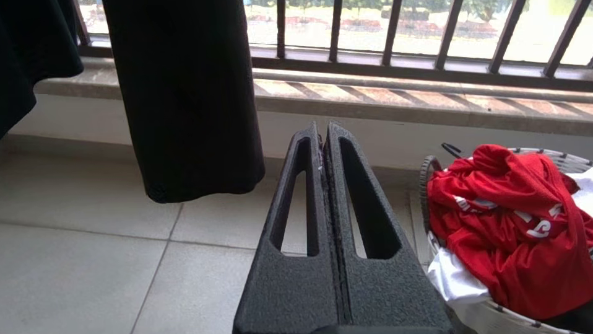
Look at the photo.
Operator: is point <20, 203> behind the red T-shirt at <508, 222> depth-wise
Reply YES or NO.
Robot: YES.
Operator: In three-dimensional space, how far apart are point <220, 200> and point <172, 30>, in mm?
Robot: Approx. 791 mm.
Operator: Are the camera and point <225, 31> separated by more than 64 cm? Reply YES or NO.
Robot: NO.
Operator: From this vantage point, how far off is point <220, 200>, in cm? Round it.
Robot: Approx. 105 cm.
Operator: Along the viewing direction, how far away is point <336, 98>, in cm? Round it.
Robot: Approx. 93 cm.
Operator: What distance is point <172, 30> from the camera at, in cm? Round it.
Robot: Approx. 28 cm.
